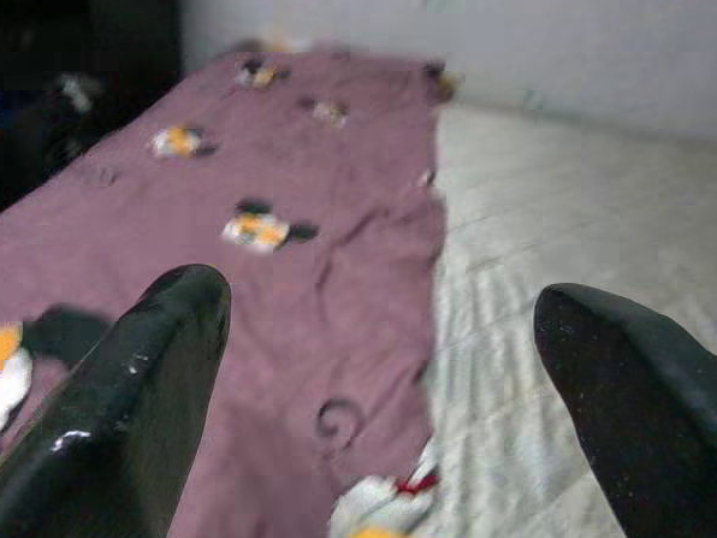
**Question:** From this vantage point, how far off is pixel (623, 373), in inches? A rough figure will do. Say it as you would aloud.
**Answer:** three inches

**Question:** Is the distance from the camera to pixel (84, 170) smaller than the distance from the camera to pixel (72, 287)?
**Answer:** nope

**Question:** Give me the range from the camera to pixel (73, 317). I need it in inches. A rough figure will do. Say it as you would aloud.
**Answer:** twenty-one inches

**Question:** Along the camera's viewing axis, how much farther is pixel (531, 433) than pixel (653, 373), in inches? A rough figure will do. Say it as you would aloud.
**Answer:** seventeen inches

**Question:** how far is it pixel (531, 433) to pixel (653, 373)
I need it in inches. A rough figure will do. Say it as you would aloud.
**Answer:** nineteen inches

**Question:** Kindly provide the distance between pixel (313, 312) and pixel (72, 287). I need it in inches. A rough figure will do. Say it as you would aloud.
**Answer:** eleven inches

